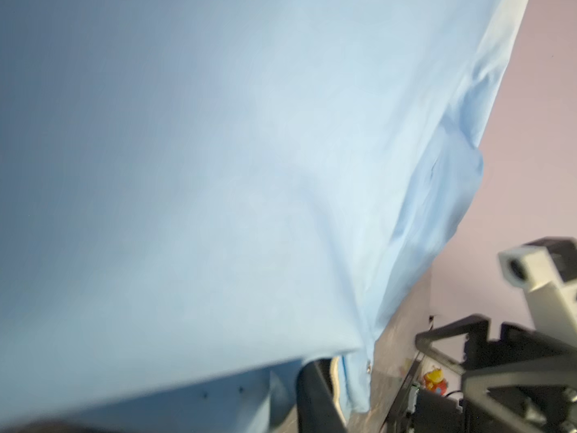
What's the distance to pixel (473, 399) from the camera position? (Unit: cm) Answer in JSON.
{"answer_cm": 21.6}
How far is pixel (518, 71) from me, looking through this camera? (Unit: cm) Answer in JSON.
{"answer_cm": 63.6}
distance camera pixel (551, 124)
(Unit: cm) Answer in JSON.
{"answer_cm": 60.8}
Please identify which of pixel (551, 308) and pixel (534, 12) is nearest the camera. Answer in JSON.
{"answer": "pixel (551, 308)"}
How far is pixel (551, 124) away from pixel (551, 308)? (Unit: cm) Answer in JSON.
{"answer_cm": 54.0}
